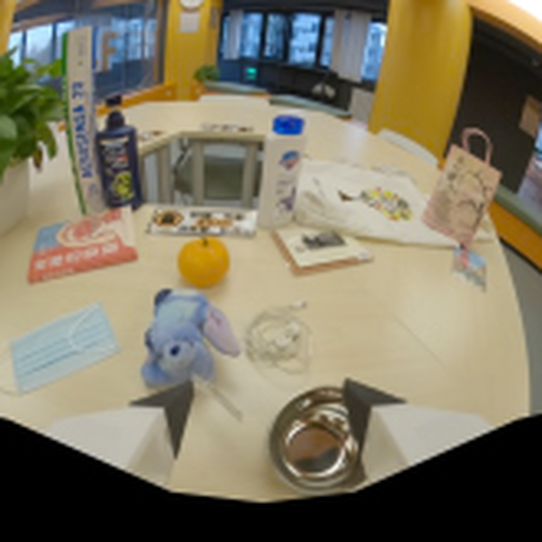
Input: is the pink paper bag located at <464, 195> nearer to camera compared to the surface at <67, 320>
a. No
b. Yes
Output: a
Input: is the blue-and-white plush toy located at <182, 336> nearer to camera compared to the blue cap located at <287, 126>
a. Yes
b. No
Output: a
Input: is the light-blue face mask located at <60, 346> nearer to camera compared to the round cream-coloured table located at <438, 320>
a. No
b. Yes
Output: b
Input: is the dark bottle located at <119, 156> nearer to camera compared to the orange round fruit located at <202, 261>
a. Yes
b. No
Output: b
Input: is the shallow round metal bowl located at <316, 438> nearer to camera compared to the wired headphones located at <277, 336>
a. Yes
b. No
Output: a
Input: is the surface at <284, 205> nearer to camera compared to the surface at <218, 267>
a. No
b. Yes
Output: a
